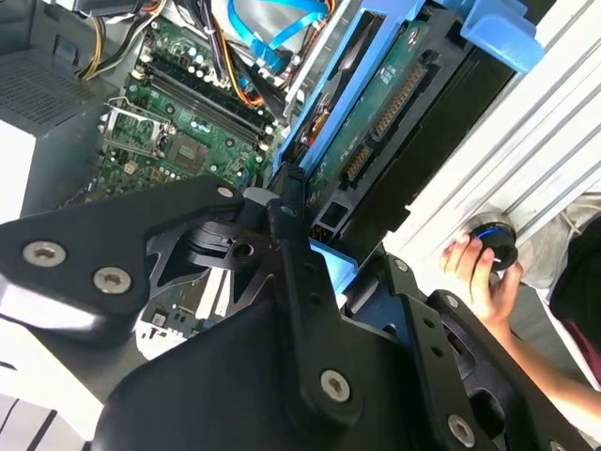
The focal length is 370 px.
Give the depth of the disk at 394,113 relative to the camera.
The disk at 394,113 sits about 10.8 cm away.
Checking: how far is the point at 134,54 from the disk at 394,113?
Around 37.2 cm.
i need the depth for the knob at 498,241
That's 46.0 cm.
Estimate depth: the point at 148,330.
38.2 cm from the camera.
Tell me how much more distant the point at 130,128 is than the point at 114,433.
About 37.4 cm further away.
